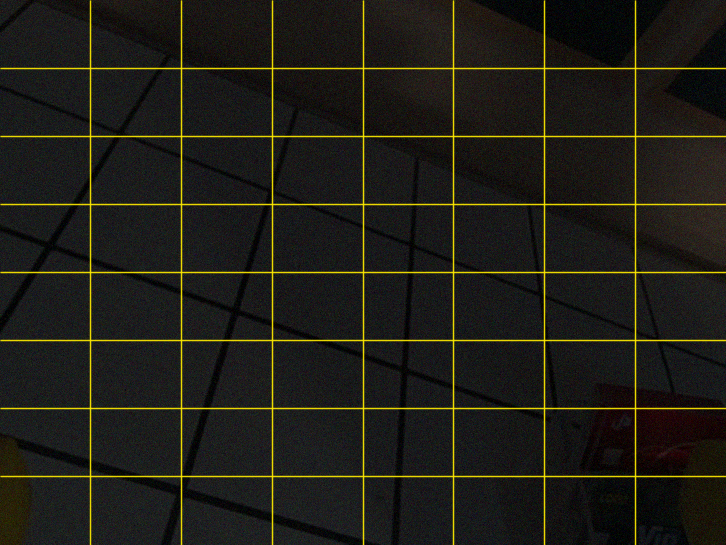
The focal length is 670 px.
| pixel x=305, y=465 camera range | 31.6 centimetres |
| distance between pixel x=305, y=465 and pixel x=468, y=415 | 10.4 centimetres |
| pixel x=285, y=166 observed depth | 44.3 centimetres |
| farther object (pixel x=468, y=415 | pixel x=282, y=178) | pixel x=282, y=178 |
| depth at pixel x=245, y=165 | 42.8 centimetres |
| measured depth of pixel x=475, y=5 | 46.4 centimetres |
